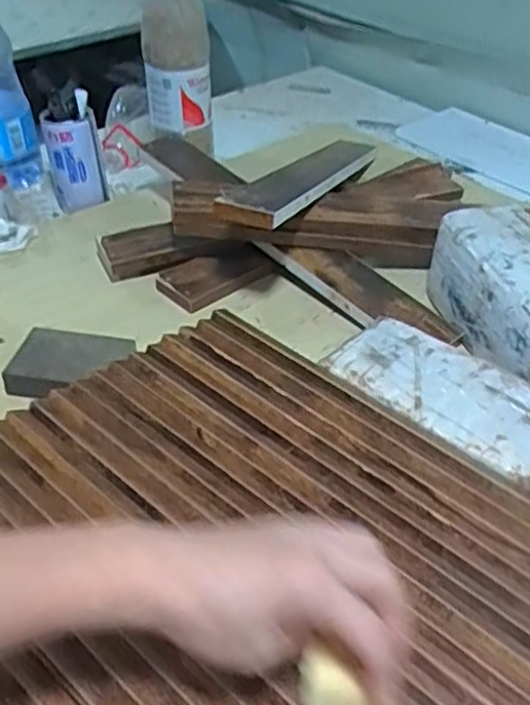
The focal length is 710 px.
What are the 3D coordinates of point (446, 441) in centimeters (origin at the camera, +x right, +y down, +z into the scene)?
(13.9, 6.8, 54.1)

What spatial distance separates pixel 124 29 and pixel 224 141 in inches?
20.06

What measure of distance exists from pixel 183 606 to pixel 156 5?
0.794 meters

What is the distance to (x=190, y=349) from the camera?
2.014ft

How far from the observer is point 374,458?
52.8cm

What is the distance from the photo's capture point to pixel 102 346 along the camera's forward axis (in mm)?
666

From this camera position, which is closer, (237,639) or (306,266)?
(237,639)

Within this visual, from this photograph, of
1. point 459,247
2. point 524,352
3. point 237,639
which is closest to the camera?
point 237,639

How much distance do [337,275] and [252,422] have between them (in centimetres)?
25.6

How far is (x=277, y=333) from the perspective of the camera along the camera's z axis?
728 millimetres

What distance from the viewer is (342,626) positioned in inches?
14.01

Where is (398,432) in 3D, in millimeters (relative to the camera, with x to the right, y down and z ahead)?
(103, 62, 549)

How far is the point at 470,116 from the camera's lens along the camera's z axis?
117.4 centimetres

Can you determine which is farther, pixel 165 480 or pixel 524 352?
pixel 524 352

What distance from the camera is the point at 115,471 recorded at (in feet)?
1.680

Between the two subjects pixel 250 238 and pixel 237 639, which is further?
pixel 250 238

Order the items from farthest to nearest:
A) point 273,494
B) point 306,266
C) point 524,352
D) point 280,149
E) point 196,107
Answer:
point 280,149 > point 196,107 > point 306,266 > point 524,352 > point 273,494

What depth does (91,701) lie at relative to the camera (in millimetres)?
389

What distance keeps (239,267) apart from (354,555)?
1.521 feet

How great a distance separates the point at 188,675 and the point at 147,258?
1.597ft

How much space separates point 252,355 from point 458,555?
0.240 metres

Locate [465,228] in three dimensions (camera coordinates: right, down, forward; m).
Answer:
(0.199, -0.123, 0.698)

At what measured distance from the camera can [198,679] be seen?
39.7 cm
